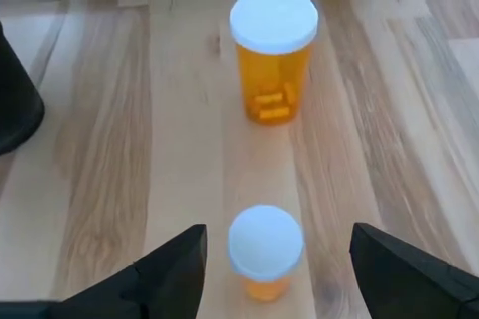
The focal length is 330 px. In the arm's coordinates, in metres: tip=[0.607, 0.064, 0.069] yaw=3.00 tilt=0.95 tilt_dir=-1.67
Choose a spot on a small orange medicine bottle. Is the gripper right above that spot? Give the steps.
Small orange medicine bottle: pixel (266, 254)
Going straight down, the gripper lands at: (282, 241)
Gap right in the image ≈ -0.007 m
Gap up in the image ≈ -0.004 m
Image right, in the arm's axes = (cos(yaw), sin(yaw)) = (cos(3.00), sin(3.00)) = (-0.990, 0.141)
Image up, in the arm's axes = (-sin(yaw), cos(yaw)) = (-0.141, -0.990)
Move = gap right × image right + gap up × image up = -0.007 × (-0.990, 0.141) + (-0.004) × (-0.141, -0.990) = (0.007, 0.003) m
Target = tip + move = (0.607, 0.064) + (0.007, 0.003) = (0.614, 0.067) m
Length of the move = √(0.007² + 0.003²) = 0.008 m
Lined up (within 0.02 m)? 0.008 < 0.02, so yes
